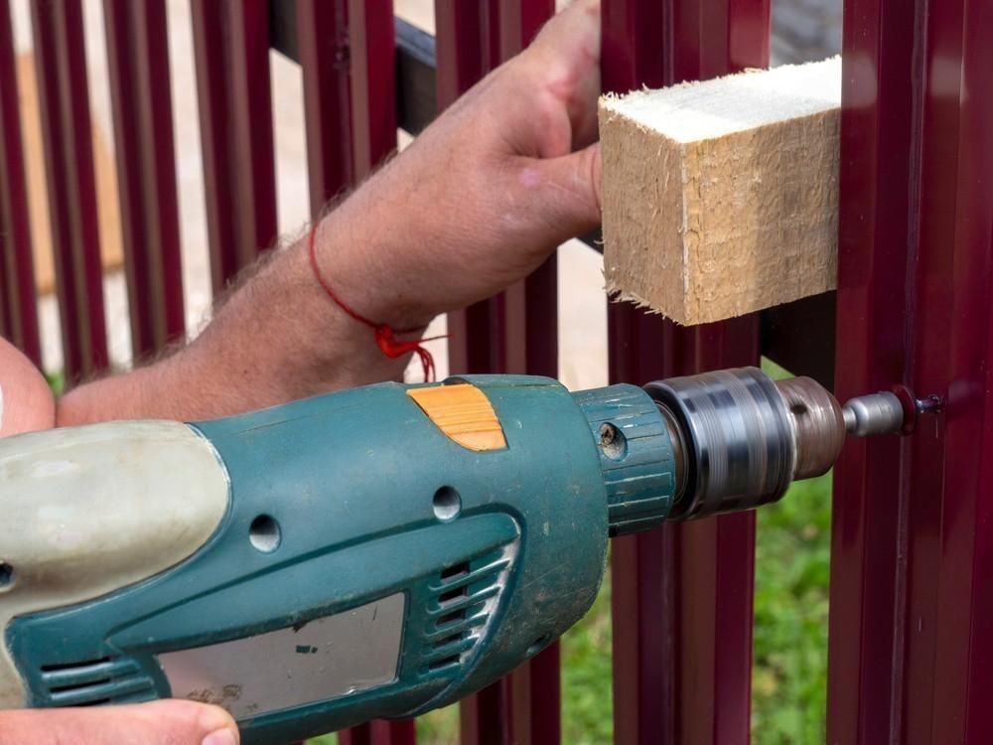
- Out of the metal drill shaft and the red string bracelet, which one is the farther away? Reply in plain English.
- The red string bracelet is further away.
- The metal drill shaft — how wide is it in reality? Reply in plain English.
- I'd put it at 1.2 centimetres.
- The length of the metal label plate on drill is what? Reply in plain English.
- Somewhere around 6.8 centimetres.
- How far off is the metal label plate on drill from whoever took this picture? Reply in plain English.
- The metal label plate on drill sits about 69.4 centimetres away.
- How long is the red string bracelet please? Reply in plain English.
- Around 7.2 centimetres, longest side.
